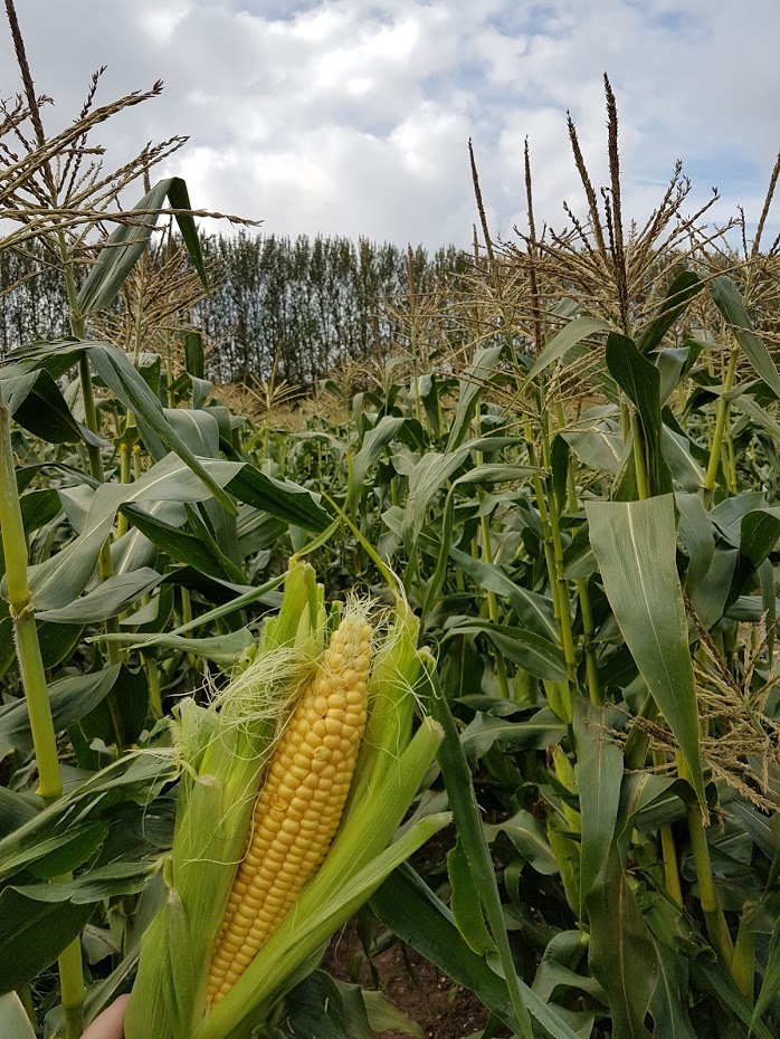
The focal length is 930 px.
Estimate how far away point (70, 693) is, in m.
0.530
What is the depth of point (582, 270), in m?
0.477
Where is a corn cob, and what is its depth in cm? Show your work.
Location: (297, 803)
Opposite edges: (217, 1001), (364, 619)
Apparent size = √((364 - 217)² + (1001 - 619)²) = 409 px
Real size ≈ 17.0 cm
Distance = focal length · real size / apparent size = 930 · 17.0 / 409 = 38.7 cm
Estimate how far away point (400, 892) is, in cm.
43.4
